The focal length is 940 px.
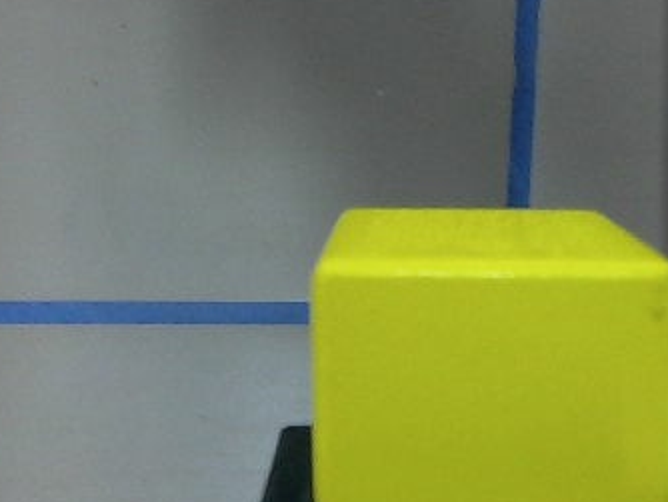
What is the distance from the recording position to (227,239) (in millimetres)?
403

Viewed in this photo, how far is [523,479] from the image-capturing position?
129 millimetres

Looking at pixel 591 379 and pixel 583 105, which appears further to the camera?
pixel 583 105

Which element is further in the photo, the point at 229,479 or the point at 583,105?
the point at 229,479

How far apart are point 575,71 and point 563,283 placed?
28.1 cm

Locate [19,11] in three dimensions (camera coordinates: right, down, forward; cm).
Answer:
(-12.7, -9.7, 38.0)

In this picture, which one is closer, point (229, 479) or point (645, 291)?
point (645, 291)

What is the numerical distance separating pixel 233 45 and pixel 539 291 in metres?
0.28

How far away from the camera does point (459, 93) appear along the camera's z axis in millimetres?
387

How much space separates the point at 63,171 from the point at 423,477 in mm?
301

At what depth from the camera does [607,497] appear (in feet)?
0.42

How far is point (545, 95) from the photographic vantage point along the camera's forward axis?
1.270ft

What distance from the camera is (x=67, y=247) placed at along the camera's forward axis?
40.4 cm

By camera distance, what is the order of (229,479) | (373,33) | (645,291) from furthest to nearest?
(229,479) → (373,33) → (645,291)

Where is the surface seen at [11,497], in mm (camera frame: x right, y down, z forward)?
(-140, 107, 430)

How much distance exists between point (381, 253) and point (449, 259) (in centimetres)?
1.1

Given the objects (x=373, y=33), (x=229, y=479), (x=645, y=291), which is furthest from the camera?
(x=229, y=479)

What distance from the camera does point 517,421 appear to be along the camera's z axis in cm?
12.8

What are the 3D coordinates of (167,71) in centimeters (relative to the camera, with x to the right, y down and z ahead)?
(-6.9, -7.4, 38.6)

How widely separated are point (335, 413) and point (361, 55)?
0.27 meters

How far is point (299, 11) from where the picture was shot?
1.247ft

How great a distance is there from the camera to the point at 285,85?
1.271 ft

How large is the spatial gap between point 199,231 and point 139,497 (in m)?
0.12
